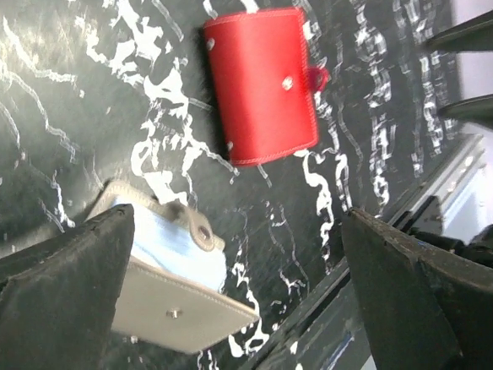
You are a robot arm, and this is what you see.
Operator: Distance, please: fingertips to the red cover at (268, 82). (Unit: cm) Answer in a sentence.
Robot: Distance from the claw tips to the red cover at (268, 82) is estimated at 13.8 cm.
